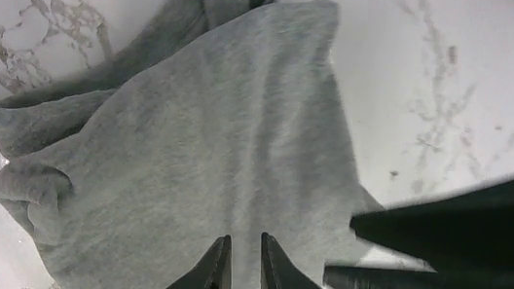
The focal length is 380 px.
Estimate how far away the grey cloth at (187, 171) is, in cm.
20.3
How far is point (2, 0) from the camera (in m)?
0.177
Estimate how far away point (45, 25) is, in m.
0.187
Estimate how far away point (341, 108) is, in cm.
22.2
